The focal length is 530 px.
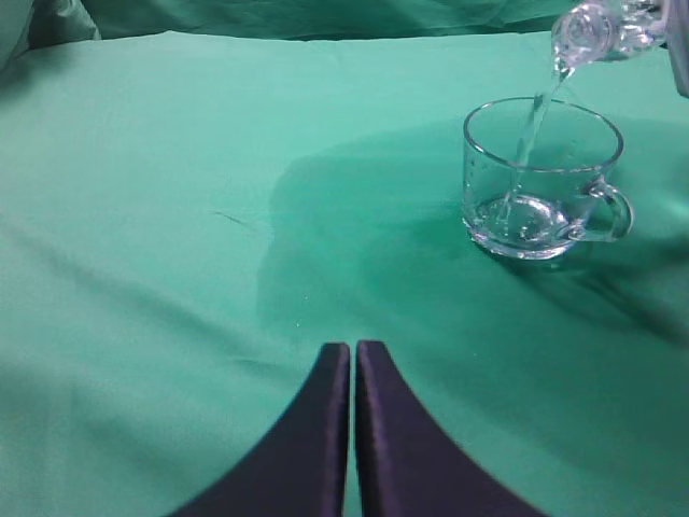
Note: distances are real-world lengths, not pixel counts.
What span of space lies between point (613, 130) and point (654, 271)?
86mm

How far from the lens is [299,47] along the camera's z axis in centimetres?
59.3

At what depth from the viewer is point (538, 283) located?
311 mm

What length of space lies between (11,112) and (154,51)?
16.6 centimetres

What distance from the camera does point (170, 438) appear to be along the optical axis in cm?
24.4

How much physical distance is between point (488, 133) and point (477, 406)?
0.573 feet

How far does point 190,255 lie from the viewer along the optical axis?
0.342m

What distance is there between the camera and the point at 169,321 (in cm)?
30.0

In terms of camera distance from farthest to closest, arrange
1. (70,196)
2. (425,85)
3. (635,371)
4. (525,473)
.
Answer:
(425,85)
(70,196)
(635,371)
(525,473)

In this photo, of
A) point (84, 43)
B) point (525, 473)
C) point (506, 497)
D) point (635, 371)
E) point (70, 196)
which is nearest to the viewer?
point (506, 497)

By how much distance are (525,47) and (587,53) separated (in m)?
0.343

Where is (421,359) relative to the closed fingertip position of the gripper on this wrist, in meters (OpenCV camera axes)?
(0.037, 0.025, 0.153)

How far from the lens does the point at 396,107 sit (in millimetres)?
487

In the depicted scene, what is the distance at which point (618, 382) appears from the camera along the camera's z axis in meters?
0.257

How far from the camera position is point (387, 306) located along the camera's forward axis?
0.303 meters

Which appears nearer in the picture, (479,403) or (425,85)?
(479,403)

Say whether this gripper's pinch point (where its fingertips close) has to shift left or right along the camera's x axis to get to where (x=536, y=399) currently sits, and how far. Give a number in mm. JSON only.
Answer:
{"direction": "right", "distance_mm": 88}

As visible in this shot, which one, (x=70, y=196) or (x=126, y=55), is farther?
(x=126, y=55)

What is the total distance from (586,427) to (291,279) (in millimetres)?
174

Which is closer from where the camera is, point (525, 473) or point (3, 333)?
point (525, 473)

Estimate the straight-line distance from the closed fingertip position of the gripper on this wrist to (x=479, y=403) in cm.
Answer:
15.1

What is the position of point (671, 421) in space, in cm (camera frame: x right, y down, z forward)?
(14.7, 8.1, 24.0)

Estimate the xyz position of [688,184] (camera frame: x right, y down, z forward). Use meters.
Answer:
(0.244, -0.040, 0.379)

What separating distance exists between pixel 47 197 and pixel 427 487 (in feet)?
1.330

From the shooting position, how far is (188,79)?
54.1 cm

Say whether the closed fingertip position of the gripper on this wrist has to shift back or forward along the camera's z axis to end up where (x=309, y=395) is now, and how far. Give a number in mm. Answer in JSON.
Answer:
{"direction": "back", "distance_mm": 29}

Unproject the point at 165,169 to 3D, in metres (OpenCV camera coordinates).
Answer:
(-0.141, -0.056, 0.419)
